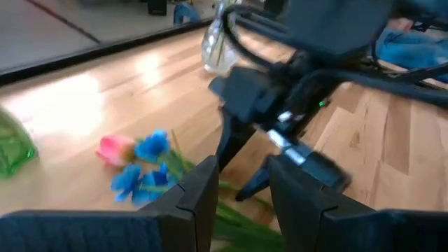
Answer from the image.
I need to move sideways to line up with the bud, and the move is 131 mm to the left.
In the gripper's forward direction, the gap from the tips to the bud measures 127 mm.
